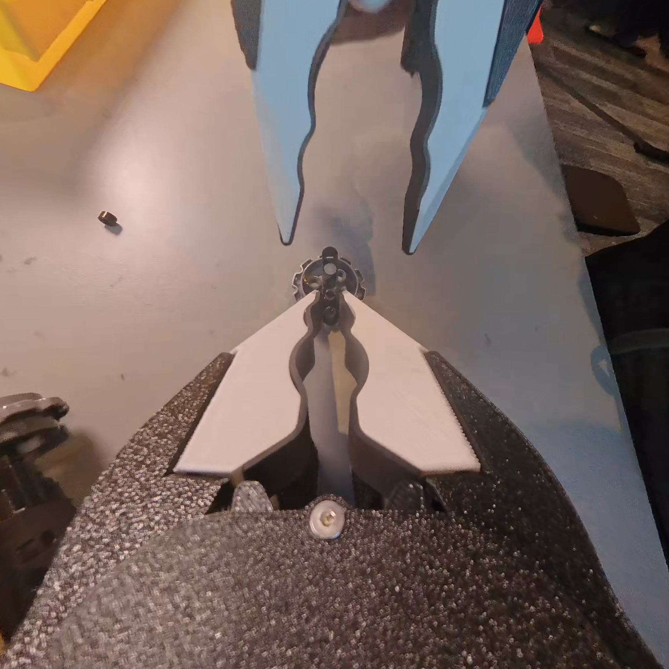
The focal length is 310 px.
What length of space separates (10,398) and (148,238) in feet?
0.316

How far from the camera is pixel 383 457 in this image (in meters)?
0.069

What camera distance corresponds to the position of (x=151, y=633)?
4.1 centimetres

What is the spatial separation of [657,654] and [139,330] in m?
0.312

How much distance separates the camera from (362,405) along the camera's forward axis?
79 mm

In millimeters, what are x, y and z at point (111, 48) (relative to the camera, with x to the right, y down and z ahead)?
(-147, -190, 198)

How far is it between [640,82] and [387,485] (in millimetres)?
3500

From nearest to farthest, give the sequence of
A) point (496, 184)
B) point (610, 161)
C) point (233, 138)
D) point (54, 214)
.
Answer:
point (54, 214)
point (233, 138)
point (496, 184)
point (610, 161)

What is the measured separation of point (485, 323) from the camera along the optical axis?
0.204 m

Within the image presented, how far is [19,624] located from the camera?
8.9 centimetres

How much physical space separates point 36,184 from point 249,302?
0.411ft

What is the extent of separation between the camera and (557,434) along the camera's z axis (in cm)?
19.0

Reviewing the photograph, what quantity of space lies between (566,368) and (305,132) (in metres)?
0.219

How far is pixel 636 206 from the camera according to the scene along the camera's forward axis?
1.593 meters

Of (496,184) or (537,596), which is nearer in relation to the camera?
(537,596)

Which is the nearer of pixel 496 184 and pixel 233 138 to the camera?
pixel 233 138

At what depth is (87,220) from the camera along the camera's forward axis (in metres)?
0.160

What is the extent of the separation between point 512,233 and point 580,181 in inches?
10.69

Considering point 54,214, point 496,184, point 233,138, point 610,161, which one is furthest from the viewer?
point 610,161

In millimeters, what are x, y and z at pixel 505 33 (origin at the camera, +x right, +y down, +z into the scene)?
(61, -107, 105)

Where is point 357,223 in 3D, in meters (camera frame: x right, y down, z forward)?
(0.016, -0.075, 0.204)

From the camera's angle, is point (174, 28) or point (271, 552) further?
point (174, 28)

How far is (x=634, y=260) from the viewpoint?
244 mm
